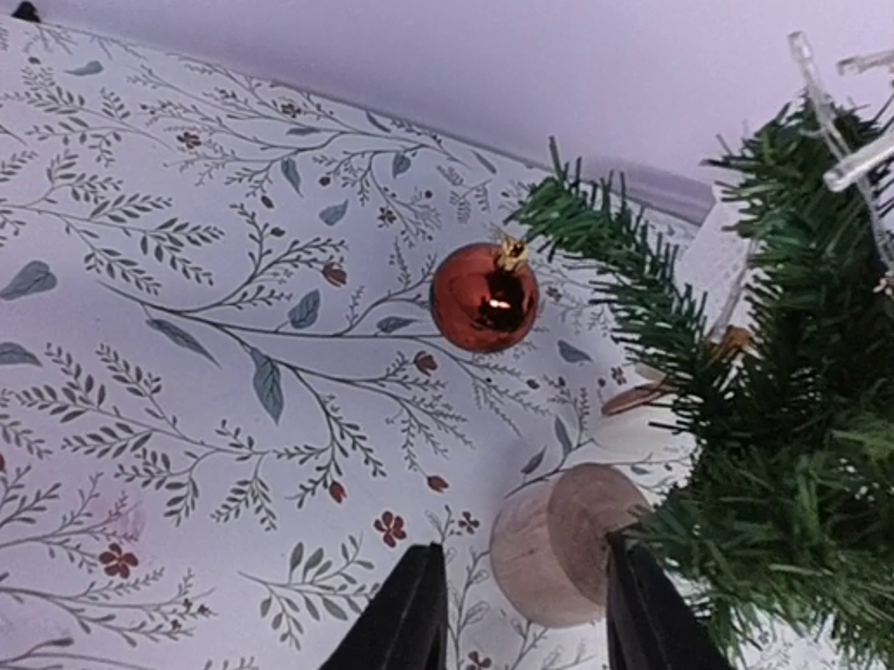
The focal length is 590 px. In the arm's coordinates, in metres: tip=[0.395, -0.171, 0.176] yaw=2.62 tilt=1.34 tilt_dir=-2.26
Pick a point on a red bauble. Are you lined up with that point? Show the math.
Red bauble: pixel (483, 287)
Going straight down, the gripper lands at: (271, 657)
Offset right in the picture ≈ 0.022 m
Offset up in the picture ≈ 0.137 m
Picture right, in the arm's axes = (cos(yaw), sin(yaw)) = (cos(2.62), sin(2.62)) = (-0.867, 0.498)
Picture up, in the arm's axes = (-sin(yaw), cos(yaw)) = (-0.498, -0.867)
Move = offset right × picture right + offset up × picture up = 0.022 × (-0.867, 0.498) + 0.137 × (-0.498, -0.867) = (-0.087, -0.108) m
Target = tip + move = (0.395, -0.171) + (-0.087, -0.108) = (0.308, -0.279) m
Distance to move = √((-0.087)² + (-0.108)²) = 0.139 m
Lined up (within 0.02 m)? 0.139 ≥ 0.02, so no
